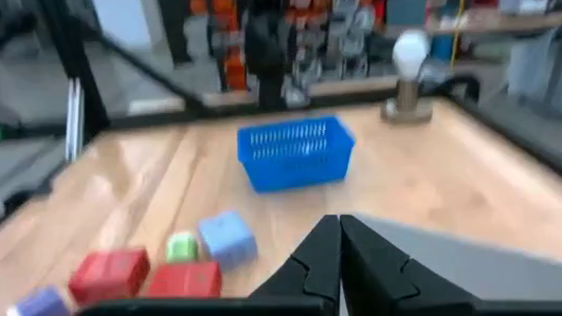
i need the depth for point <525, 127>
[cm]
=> Roughly 235.8 centimetres from the viewpoint.
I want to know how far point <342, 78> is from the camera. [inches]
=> About 89.6 inches.
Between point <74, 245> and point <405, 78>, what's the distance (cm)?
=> About 56.1 centimetres apart.
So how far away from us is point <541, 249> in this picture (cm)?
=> Estimated at 31.4 centimetres.
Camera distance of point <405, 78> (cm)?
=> Depth: 60.9 centimetres.
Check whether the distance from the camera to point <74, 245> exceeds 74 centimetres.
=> no
